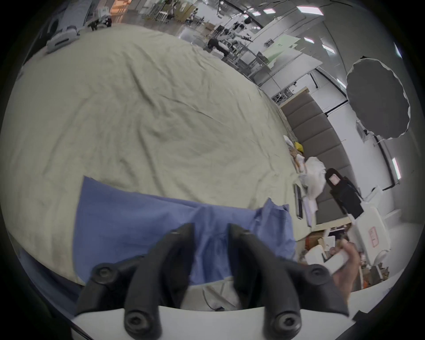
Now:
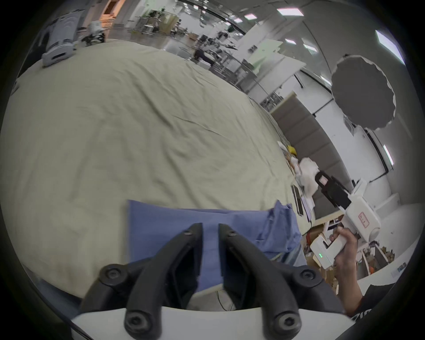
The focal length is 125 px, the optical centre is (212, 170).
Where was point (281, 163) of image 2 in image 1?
[285, 159]
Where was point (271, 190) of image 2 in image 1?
[267, 187]
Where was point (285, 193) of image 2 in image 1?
[284, 192]
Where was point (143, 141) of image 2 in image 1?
[118, 119]
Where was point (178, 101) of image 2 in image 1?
[170, 81]
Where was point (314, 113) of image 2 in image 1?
[326, 113]
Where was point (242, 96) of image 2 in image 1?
[250, 85]
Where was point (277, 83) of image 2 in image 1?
[291, 79]
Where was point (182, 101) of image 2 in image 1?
[174, 81]
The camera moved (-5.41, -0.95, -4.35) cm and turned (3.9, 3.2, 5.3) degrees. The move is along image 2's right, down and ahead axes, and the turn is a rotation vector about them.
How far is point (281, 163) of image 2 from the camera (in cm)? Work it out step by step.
In image 1: (285, 159)
Lens distortion: too large to triangulate
Depth ≈ 61.5 cm
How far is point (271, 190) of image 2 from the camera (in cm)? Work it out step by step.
In image 1: (267, 187)
Lens distortion: too large to triangulate
Depth ≈ 40.8 cm
